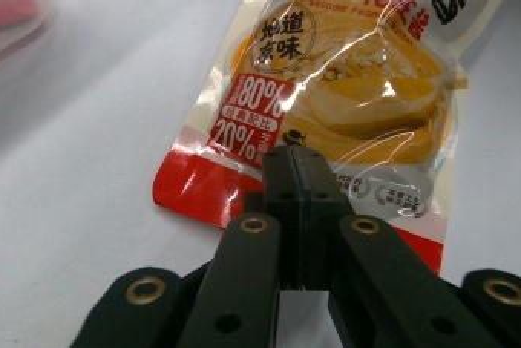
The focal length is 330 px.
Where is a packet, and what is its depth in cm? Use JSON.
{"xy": [336, 80], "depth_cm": 11.2}
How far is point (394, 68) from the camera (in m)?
0.115
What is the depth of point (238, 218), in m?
0.075
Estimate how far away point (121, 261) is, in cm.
10.2
